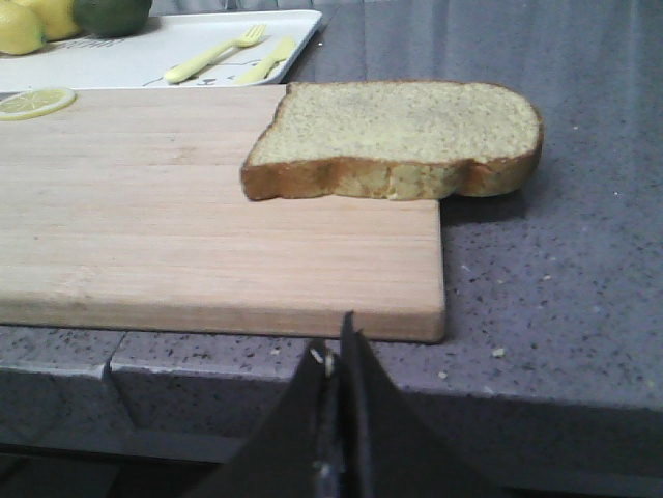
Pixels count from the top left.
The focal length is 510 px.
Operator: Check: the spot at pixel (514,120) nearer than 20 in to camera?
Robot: Yes
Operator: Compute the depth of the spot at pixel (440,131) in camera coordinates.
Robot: About 10.1 in
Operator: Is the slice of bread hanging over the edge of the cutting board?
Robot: Yes, on its right side.
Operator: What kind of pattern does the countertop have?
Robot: The countertop is grey with a speckled, stone-like pattern.
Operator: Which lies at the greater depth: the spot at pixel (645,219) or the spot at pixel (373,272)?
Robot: The spot at pixel (645,219)
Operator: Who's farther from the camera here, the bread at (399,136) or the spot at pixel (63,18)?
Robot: The spot at pixel (63,18)
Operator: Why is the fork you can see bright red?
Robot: The fork isn't red; it is pale yellow.
